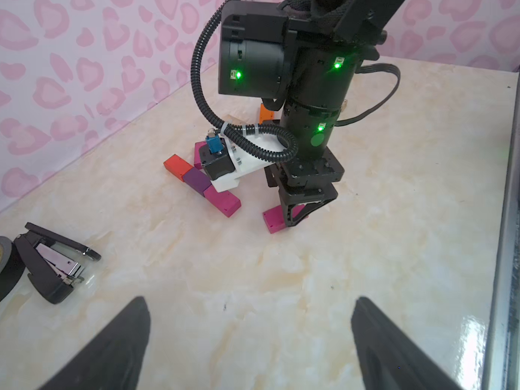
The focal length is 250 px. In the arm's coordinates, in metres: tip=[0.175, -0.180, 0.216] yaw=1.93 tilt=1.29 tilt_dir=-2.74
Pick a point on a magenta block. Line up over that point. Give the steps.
Magenta block: pixel (226, 203)
Where the gripper would land: below the image
Gap right in the image ≈ -0.067 m
Gap up in the image ≈ 0.213 m
Image right, in the arm's axes = (cos(yaw), sin(yaw)) = (cos(1.93), sin(1.93)) = (-0.352, 0.936)
Image up, in the arm's axes = (-sin(yaw), cos(yaw)) = (-0.936, -0.352)
Move = gap right × image right + gap up × image up = -0.067 × (-0.352, 0.936) + 0.213 × (-0.936, -0.352) = (-0.176, -0.138) m
New position = tip + move = (0.175, -0.180) + (-0.176, -0.138) = (-0.001, -0.318) m
Distance to move = √((-0.176)² + (-0.138)²) = 0.224 m
Lined up before the move (within 0.02 m)? 0.224 ≥ 0.02, so no
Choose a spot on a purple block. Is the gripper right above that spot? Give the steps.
Purple block: pixel (196, 179)
Where the gripper would land: below the image
Gap right in the image ≈ -0.123 m
Gap up in the image ≈ 0.269 m
Image right, in the arm's axes = (cos(yaw), sin(yaw)) = (cos(1.93), sin(1.93)) = (-0.352, 0.936)
Image up, in the arm's axes = (-sin(yaw), cos(yaw)) = (-0.936, -0.352)
Move = gap right × image right + gap up × image up = -0.123 × (-0.352, 0.936) + 0.269 × (-0.936, -0.352) = (-0.208, -0.210) m
New position = tip + move = (0.175, -0.180) + (-0.208, -0.210) = (-0.033, -0.390) m
Distance to move = √((-0.208)² + (-0.210)²) = 0.296 m
Lined up (within 0.02 m)? 0.296 ≥ 0.02, so no
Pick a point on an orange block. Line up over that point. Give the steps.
Orange block: pixel (176, 165)
Where the gripper would land: below the image
Gap right in the image ≈ -0.168 m
Gap up in the image ≈ 0.308 m
Image right, in the arm's axes = (cos(yaw), sin(yaw)) = (cos(1.93), sin(1.93)) = (-0.352, 0.936)
Image up, in the arm's axes = (-sin(yaw), cos(yaw)) = (-0.936, -0.352)
Move = gap right × image right + gap up × image up = -0.168 × (-0.352, 0.936) + 0.308 × (-0.936, -0.352) = (-0.229, -0.266) m
New position = tip + move = (0.175, -0.180) + (-0.229, -0.266) = (-0.054, -0.446) m
Distance to move = √((-0.229)² + (-0.266)²) = 0.351 m
Lined up before the move (within 0.02 m)? 0.351 ≥ 0.02, so no
